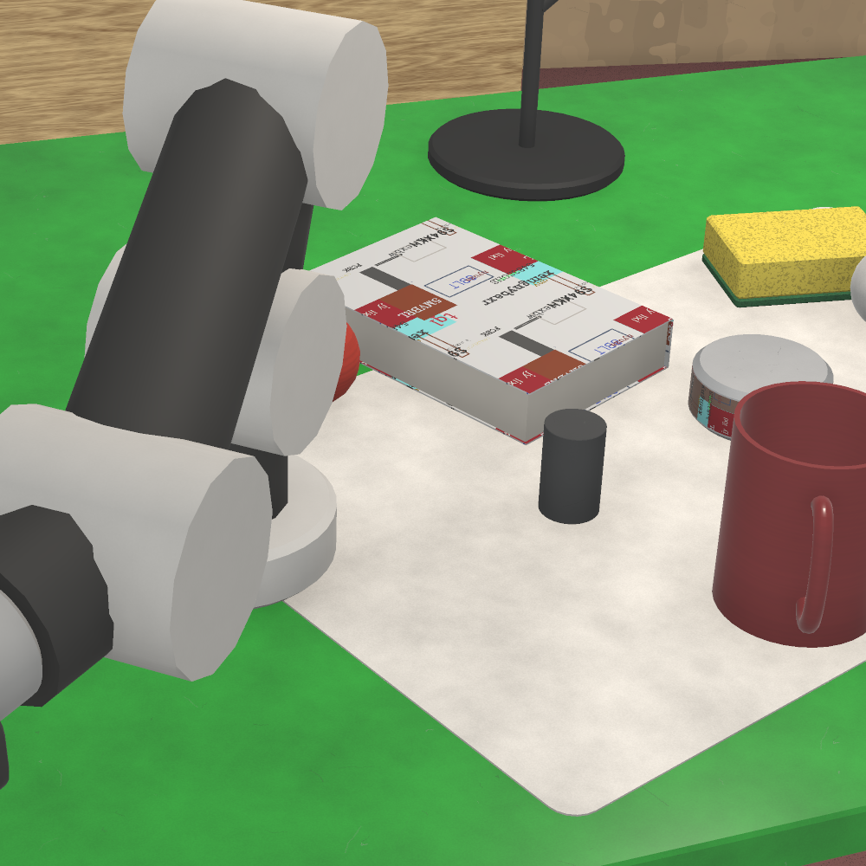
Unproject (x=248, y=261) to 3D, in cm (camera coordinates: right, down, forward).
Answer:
(-8.3, -7.8, 97.1)

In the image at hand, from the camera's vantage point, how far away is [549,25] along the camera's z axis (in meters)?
3.884

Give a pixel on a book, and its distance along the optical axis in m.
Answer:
(494,328), 1.324 m

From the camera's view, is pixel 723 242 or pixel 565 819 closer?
pixel 565 819

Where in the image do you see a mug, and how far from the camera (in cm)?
[795,516], 107.2 cm

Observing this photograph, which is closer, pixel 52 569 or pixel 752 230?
pixel 52 569

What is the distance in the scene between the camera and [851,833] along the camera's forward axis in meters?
1.009

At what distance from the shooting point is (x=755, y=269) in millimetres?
1424

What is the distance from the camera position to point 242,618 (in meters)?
0.911

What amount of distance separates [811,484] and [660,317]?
0.304m

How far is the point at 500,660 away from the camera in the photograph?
3.579 feet

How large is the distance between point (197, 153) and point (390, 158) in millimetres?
640

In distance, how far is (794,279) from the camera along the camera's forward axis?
143.5 centimetres

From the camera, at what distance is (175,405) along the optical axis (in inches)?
35.51

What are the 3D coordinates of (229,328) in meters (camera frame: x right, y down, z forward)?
(-0.089, -0.046, 0.944)

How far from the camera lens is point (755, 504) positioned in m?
1.084

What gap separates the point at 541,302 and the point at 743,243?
17.0 centimetres

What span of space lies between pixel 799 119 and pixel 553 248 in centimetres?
32.8

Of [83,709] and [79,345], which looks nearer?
[83,709]
